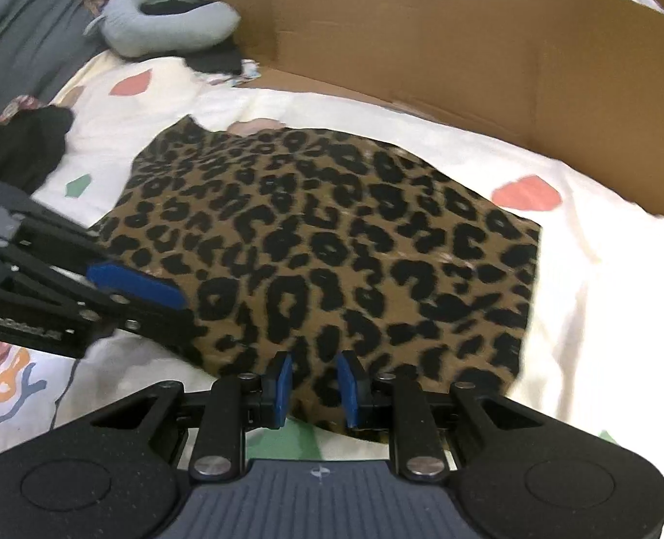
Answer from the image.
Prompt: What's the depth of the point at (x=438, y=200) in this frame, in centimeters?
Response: About 23.4 centimeters from the camera.

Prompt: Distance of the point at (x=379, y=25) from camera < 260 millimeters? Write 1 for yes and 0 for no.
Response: 0

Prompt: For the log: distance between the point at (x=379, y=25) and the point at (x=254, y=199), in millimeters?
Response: Estimated: 364 millimeters.

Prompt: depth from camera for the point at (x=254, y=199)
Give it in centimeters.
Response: 23.7 centimeters.

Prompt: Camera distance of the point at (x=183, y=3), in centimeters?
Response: 54.7 centimeters or so.

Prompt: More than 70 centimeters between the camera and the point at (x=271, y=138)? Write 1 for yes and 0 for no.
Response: 0

